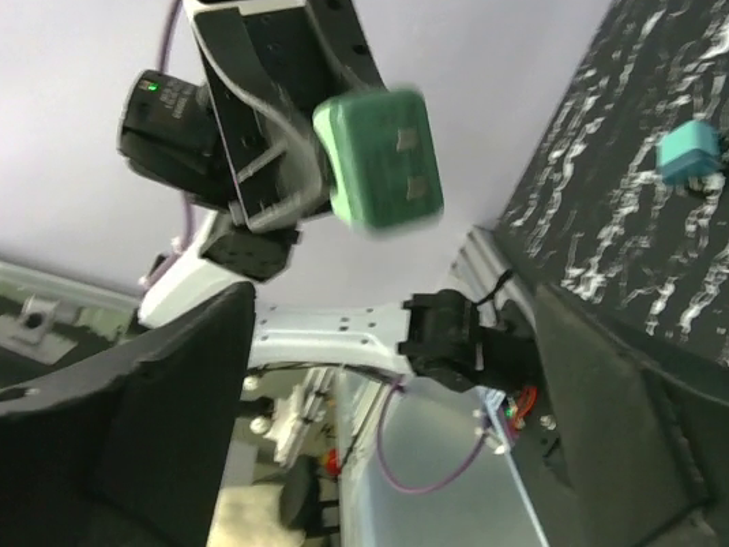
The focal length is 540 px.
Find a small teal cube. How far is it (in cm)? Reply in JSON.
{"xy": [687, 152], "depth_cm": 43.7}
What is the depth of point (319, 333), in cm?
55.1
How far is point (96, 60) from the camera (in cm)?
66.8
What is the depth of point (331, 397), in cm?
134.8
